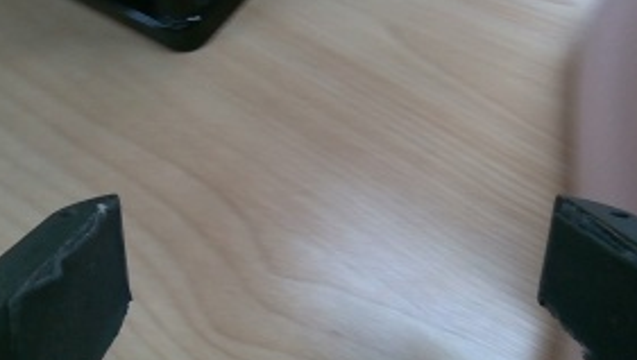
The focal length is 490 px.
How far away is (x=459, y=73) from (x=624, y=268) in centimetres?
12.8

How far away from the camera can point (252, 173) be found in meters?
0.173

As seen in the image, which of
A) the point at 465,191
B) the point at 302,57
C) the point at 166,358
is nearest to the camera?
the point at 166,358

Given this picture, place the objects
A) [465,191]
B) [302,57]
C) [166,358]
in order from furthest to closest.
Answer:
[302,57]
[465,191]
[166,358]

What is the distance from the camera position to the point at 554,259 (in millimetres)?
93

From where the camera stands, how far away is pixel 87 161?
0.177m

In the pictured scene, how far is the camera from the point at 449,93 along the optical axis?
0.188m

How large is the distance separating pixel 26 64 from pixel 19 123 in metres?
0.030

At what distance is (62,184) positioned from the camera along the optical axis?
6.77 inches

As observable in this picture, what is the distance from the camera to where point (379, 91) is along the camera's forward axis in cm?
18.9

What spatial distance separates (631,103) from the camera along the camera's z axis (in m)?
0.177

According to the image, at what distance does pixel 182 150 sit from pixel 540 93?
0.134 m

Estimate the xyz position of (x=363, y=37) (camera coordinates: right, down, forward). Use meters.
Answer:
(0.018, -0.058, 0.201)

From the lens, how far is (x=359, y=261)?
15.8 cm

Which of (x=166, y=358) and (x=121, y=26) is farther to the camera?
(x=121, y=26)

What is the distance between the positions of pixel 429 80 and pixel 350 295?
0.089 m

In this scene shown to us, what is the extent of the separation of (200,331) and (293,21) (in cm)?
12.9

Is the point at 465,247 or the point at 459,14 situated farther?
the point at 459,14

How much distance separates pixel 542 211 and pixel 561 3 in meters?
0.096

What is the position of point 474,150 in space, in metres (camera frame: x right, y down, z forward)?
(0.055, -0.010, 0.177)

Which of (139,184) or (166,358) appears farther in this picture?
(139,184)

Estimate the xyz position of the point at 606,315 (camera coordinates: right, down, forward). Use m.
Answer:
(0.046, 0.022, 0.081)

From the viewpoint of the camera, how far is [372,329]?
5.85 inches
